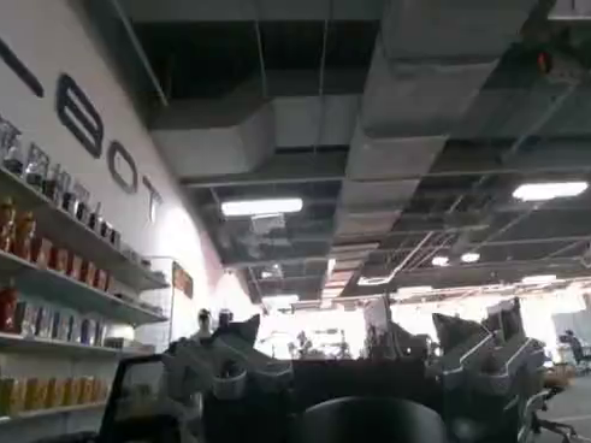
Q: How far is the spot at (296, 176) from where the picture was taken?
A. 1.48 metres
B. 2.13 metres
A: A
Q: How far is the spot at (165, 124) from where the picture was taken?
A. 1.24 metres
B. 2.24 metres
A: A
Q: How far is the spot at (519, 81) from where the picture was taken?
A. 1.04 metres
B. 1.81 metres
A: A
